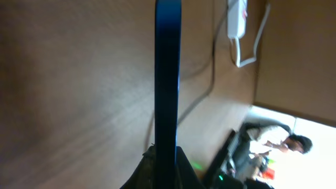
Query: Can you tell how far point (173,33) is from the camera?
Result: about 5.9 cm
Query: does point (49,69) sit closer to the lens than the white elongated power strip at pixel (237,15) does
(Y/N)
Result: Y
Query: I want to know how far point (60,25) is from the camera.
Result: about 13.2 cm
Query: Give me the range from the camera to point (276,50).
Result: about 70.1 cm
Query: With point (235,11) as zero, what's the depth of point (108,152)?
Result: about -17.7 cm
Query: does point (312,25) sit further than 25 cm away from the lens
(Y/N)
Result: Y
